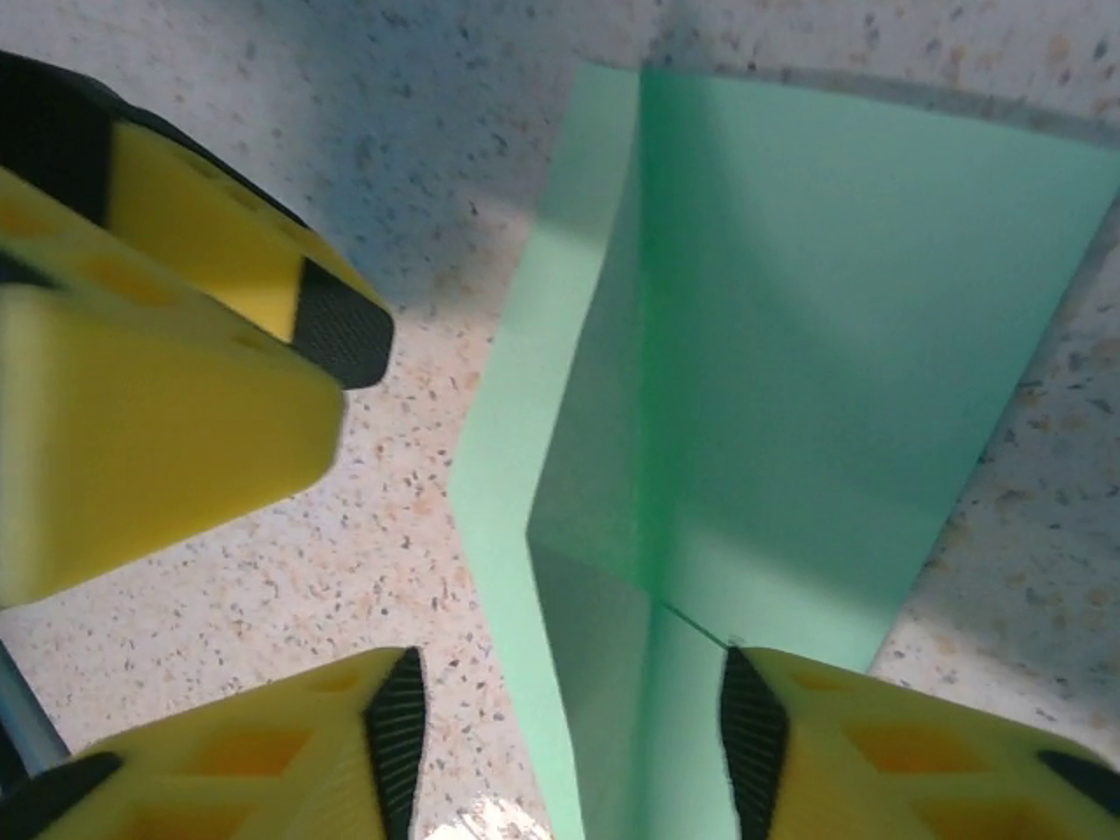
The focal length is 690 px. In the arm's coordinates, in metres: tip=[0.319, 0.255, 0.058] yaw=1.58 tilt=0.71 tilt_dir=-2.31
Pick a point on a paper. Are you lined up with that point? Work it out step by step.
Paper: at (783, 296)
Where the gripper would land if lowered straight down: (703, 602)
Offset right in the picture: about 0.017 m
Offset up in the picture: about 0.058 m
Picture right, in the arm's axes = (cos(yaw), sin(yaw)) = (cos(1.58), sin(1.58)) = (-0.009, 1.000)
Picture up, in the arm's axes = (-sin(yaw), cos(yaw)) = (-1.000, -0.009)
Move = offset right * picture right + offset up * picture up = 0.017 * (-0.009, 1.000) + 0.058 * (-1.000, -0.009) = (-0.058, 0.016) m
Target = tip + move = (0.319, 0.255) + (-0.058, 0.016) = (0.261, 0.271) m
Distance to move = sqrt((-0.058)^2 + 0.016^2) = 0.060 m
Lined up (within 0.02 m)? 0.060 >= 0.02, so no
